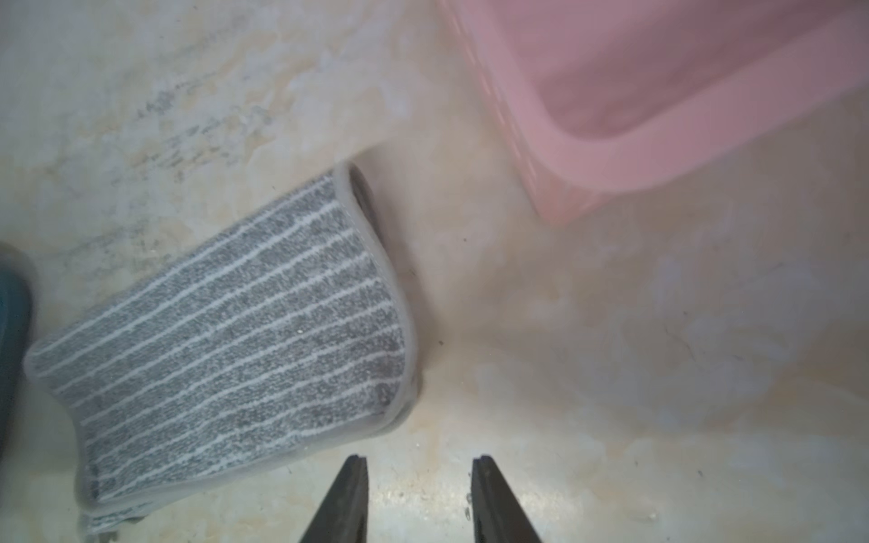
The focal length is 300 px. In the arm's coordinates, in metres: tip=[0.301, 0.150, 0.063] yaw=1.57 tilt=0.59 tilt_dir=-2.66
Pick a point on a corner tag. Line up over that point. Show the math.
Corner tag: pixel (113, 519)
Where the gripper would land: (462, 401)
Offset right in the picture ≈ -0.221 m
Offset up in the picture ≈ -0.087 m
Picture right, in the arm's axes = (cos(yaw), sin(yaw)) = (cos(1.57), sin(1.57)) = (0.001, 1.000)
Picture up, in the arm's axes = (-sin(yaw), cos(yaw)) = (-1.000, 0.001)
Move = offset right × picture right + offset up × picture up = -0.221 × (0.001, 1.000) + (-0.087) × (-1.000, 0.001) = (0.087, -0.221) m
Target = tip + move = (0.301, 0.150) + (0.087, -0.221) = (0.388, -0.071) m
Distance to move = √(0.087² + (-0.221)²) = 0.238 m
Lined up before moving (within 0.02 m)? 0.238 ≥ 0.02, so no
